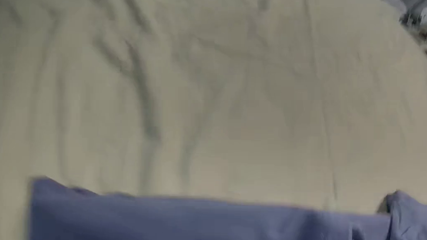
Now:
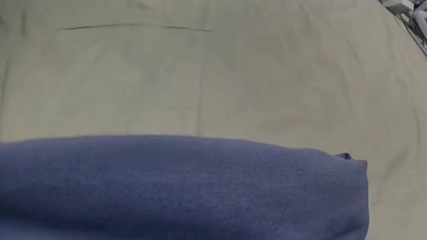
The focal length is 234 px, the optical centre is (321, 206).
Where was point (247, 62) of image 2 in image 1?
[346, 117]
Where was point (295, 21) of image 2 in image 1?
[367, 77]
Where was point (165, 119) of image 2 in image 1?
[305, 157]
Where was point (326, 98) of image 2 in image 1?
[392, 150]
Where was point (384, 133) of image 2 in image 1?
[424, 178]
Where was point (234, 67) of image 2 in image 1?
[339, 121]
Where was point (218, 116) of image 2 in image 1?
[335, 160]
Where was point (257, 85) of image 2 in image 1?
[354, 137]
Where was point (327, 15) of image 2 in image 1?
[386, 68]
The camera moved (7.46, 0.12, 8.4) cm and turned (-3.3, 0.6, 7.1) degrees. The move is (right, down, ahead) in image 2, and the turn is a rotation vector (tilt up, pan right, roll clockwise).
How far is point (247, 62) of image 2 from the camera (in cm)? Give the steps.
Same point in image 1: (346, 117)
Lens distortion: too large to triangulate
Estimated depth ≈ 16.9 cm
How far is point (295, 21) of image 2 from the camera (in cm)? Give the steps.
Same point in image 1: (367, 77)
Lens distortion: too large to triangulate
Estimated depth ≈ 23.2 cm
